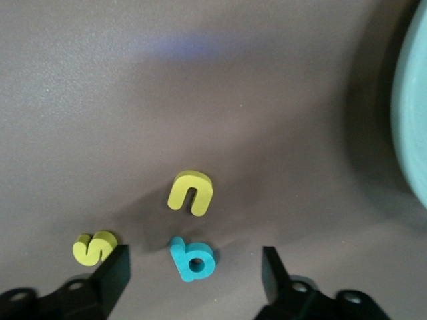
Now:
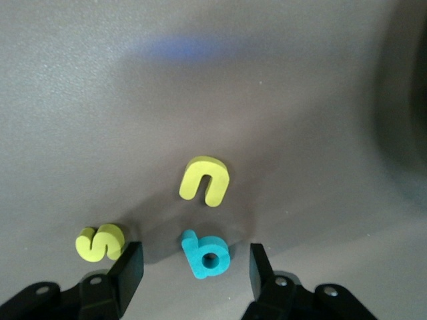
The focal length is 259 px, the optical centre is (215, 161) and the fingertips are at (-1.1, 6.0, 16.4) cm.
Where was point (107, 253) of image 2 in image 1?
[102, 258]
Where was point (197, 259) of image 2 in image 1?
[184, 264]
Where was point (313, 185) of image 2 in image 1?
[290, 196]
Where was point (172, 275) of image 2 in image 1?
[161, 279]
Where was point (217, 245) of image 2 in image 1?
[202, 251]
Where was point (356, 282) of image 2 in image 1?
[334, 281]
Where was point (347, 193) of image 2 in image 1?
[321, 202]
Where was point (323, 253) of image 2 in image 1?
[301, 257]
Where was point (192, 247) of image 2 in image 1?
[180, 253]
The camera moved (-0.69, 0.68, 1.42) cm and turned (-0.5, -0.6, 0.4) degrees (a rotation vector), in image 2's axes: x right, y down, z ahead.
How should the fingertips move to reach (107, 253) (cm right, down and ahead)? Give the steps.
Match in image 1: (102, 258)
Lens distortion: small
Corrected for the turn = (102, 258) rotated by (0.5, 0.6, -0.4) degrees = (106, 256)
Shift in y = 256 - 253 = 3 px, too small to triangulate
Estimated depth ≈ 14.5 cm
Right of the camera = (x - centre x) · depth / focal length = (107 - 215) · 14.5 / 259 = -6.0 cm
Down from the camera = (y - centre y) · depth / focal length = (253 - 161) · 14.5 / 259 = 5.2 cm
Offset = (right, down, depth) - fingertips = (-6.0, 5.2, 14.5) - (-1.1, 6.0, 16.4) = (-4.9, -0.8, -1.9) cm
If I closed now, would that point be between the fingertips? maybe
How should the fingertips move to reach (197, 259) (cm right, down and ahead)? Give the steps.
Match in image 1: (184, 264)
Lens distortion: small
Corrected for the turn = (184, 264) rotated by (0.5, 0.6, -0.4) degrees = (188, 261)
Shift in x = 188 - 197 = -9 px, too small to triangulate
Estimated depth ≈ 15.0 cm
Right of the camera = (x - centre x) · depth / focal length = (197 - 215) · 15.0 / 259 = -1.0 cm
Down from the camera = (y - centre y) · depth / focal length = (259 - 161) · 15.0 / 259 = 5.7 cm
Offset = (right, down, depth) - fingertips = (-1.0, 5.7, 15.0) - (-1.1, 6.0, 16.4) = (0.1, -0.3, -1.4) cm
If I closed now, would that point be between the fingertips? yes
